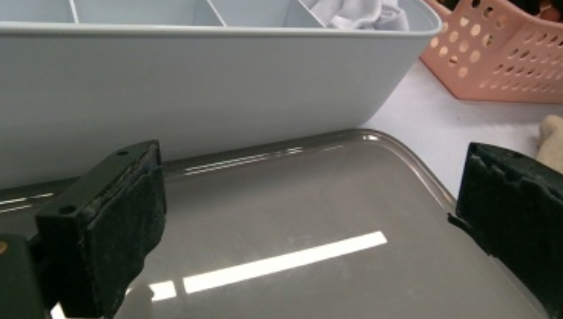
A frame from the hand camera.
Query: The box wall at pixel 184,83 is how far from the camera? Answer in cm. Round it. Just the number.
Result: 12
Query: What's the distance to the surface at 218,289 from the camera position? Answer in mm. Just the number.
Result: 132
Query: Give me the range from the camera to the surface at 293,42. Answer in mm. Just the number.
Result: 129
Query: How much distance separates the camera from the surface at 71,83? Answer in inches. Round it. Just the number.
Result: 4
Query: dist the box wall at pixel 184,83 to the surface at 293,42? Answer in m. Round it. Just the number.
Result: 0.04
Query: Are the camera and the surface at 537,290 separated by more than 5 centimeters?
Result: Yes.
